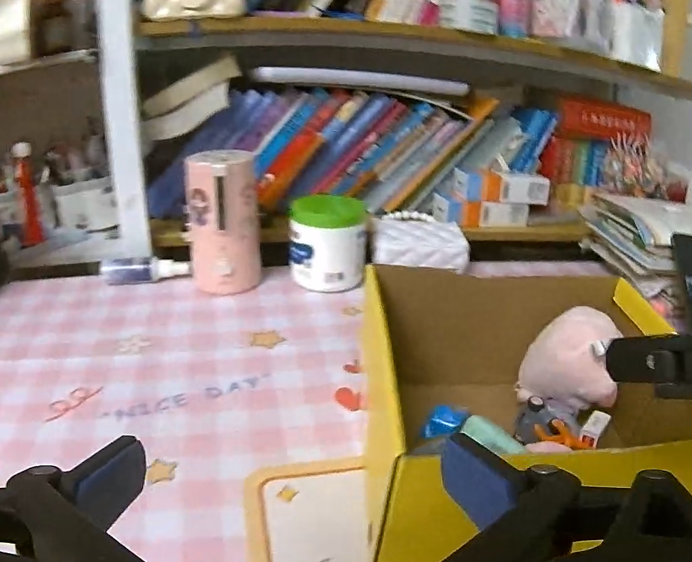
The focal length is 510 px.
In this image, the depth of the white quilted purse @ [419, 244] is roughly 65.8 cm.
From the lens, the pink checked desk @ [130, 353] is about 49.0 cm away.
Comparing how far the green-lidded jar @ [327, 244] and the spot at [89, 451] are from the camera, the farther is the green-lidded jar @ [327, 244].
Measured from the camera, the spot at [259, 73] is 68.6 cm away.
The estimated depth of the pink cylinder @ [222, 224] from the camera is 57.5 cm.
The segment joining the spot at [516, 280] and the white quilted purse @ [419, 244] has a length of 24.7 cm.
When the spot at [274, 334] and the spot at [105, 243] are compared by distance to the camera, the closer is the spot at [274, 334].
